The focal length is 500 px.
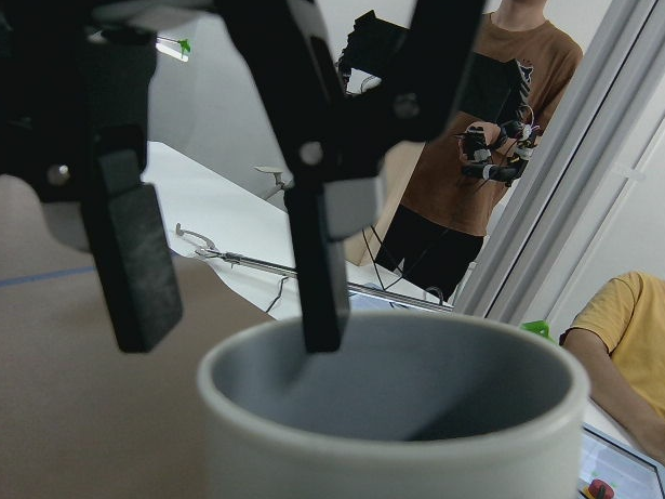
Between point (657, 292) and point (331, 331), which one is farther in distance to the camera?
point (657, 292)

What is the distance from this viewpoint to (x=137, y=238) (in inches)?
5.44

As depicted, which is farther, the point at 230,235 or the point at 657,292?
the point at 657,292

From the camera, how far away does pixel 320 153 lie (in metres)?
0.117

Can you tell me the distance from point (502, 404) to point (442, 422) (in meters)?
0.021

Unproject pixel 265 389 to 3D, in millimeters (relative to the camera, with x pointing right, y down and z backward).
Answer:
(-18, 39, -138)

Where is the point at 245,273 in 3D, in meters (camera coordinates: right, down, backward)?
(-0.166, 0.046, -0.964)

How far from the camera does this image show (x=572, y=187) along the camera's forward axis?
1.403 feet

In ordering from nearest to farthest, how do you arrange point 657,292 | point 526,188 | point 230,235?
point 526,188 → point 230,235 → point 657,292

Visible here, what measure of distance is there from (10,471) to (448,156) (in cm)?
136.5

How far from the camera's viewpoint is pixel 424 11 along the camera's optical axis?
106 mm

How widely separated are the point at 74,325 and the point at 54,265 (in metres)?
0.116

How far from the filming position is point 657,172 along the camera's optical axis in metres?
2.015

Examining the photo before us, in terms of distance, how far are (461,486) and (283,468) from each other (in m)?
0.031

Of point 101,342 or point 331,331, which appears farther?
point 101,342

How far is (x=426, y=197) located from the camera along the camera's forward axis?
153.5cm

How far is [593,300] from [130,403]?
1.171m

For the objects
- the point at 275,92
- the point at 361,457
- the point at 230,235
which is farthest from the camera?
the point at 230,235

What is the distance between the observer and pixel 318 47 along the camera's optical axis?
0.113 metres

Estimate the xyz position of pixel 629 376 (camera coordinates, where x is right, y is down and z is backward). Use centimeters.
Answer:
(67.5, 28.7, -112.9)

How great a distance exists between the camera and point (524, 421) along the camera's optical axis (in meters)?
0.129

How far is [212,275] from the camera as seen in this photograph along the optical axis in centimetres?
66.0
